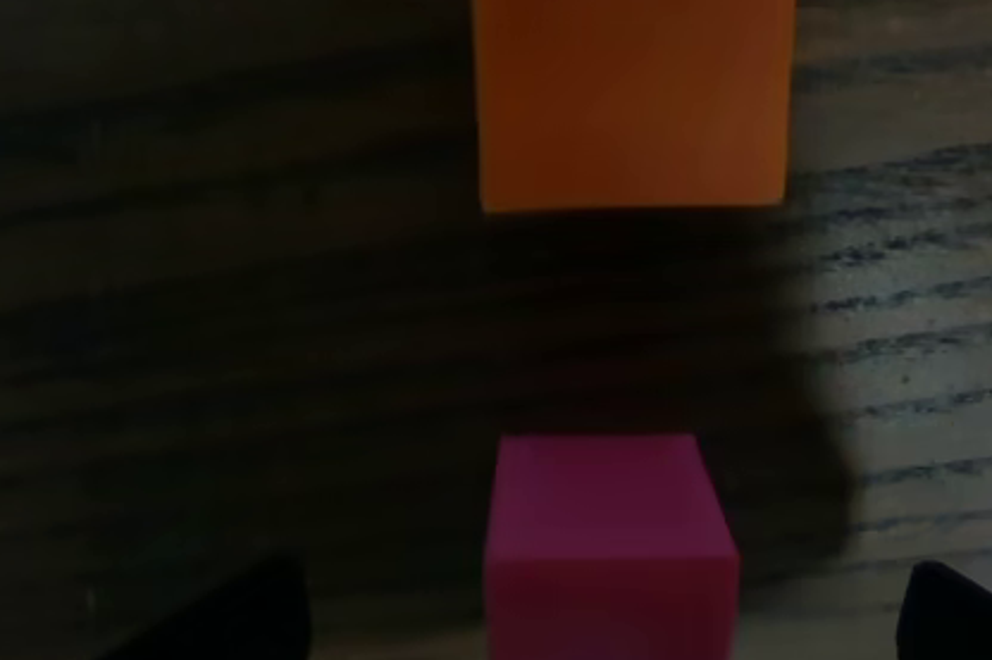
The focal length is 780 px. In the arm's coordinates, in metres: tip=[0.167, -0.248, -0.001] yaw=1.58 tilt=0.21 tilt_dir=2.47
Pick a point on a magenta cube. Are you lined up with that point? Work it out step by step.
Magenta cube: pixel (609, 584)
Spot straight below the gripper: (595, 609)
Gap right in the image ≈ 0.000 m
Gap up in the image ≈ 0.016 m
Image right, in the arm's axes = (cos(yaw), sin(yaw)) = (cos(1.58), sin(1.58)) = (-0.009, 1.000)
Image up, in the arm's axes = (-sin(yaw), cos(yaw)) = (-1.000, -0.009)
Move = gap right × image right + gap up × image up = 0.000 × (-0.009, 1.000) + 0.016 × (-1.000, -0.009) = (-0.016, 0.000) m
Target = tip + move = (0.167, -0.248) + (-0.016, 0.000) = (0.151, -0.248) m
Distance to move = √((-0.016)² + 0.000²) = 0.016 m
Lined up (within 0.02 m)? 0.016 < 0.02, so yes
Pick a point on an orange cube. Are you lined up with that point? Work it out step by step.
Orange cube: pixel (630, 48)
Spot straight below the gripper: (595, 609)
Gap right in the image ≈ 0.002 m
Gap up in the image ≈ 0.066 m
Image right, in the arm's axes = (cos(yaw), sin(yaw)) = (cos(1.58), sin(1.58)) = (-0.009, 1.000)
Image up, in the arm's axes = (-sin(yaw), cos(yaw)) = (-1.000, -0.009)
Move = gap right × image right + gap up × image up = 0.002 × (-0.009, 1.000) + 0.066 × (-1.000, -0.009) = (-0.066, 0.001) m
Target = tip + move = (0.167, -0.248) + (-0.066, 0.001) = (0.101, -0.247) m
Distance to move = √((-0.066)² + 0.001²) = 0.066 m
Lined up (within 0.02 m)? 0.066 ≥ 0.02, so no
